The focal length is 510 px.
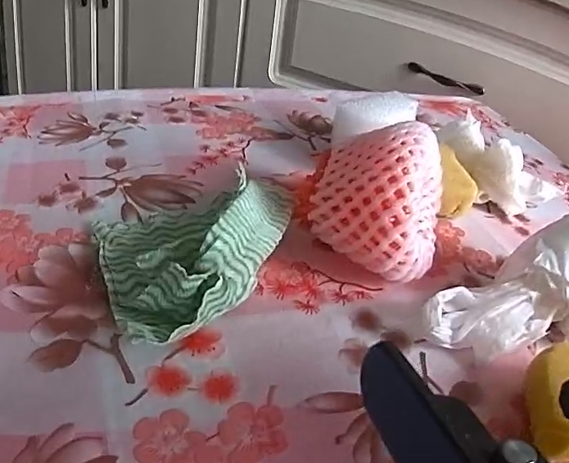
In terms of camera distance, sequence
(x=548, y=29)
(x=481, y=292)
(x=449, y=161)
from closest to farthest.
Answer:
(x=481, y=292) < (x=449, y=161) < (x=548, y=29)

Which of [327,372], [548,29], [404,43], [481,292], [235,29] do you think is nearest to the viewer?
[327,372]

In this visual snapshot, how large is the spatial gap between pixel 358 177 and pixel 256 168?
12.1 centimetres

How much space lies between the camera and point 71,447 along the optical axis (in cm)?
16.6

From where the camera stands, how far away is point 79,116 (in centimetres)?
39.7

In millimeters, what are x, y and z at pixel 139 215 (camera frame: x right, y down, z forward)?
(-87, -9, 295)

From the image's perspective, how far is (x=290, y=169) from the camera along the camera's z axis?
378 mm

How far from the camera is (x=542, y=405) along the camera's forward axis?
0.659 ft

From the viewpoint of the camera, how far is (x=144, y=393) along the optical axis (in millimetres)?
195

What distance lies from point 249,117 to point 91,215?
0.670ft

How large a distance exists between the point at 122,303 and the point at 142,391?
43mm

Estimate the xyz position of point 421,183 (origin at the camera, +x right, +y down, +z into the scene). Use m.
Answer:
(0.076, -0.025, 0.271)

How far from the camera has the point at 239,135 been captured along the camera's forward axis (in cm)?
41.2

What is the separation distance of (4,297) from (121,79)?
0.934 meters

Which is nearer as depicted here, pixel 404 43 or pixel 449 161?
pixel 449 161

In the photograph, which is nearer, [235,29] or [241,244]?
[241,244]

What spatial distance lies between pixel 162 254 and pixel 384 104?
0.237 m

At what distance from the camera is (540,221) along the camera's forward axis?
38.8 centimetres

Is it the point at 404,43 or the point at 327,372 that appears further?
the point at 404,43

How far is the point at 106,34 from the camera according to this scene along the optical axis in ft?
3.274

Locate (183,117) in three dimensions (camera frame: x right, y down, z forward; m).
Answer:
(-0.085, -0.099, 0.424)

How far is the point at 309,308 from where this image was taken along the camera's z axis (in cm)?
25.8

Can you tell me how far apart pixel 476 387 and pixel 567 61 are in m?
0.614
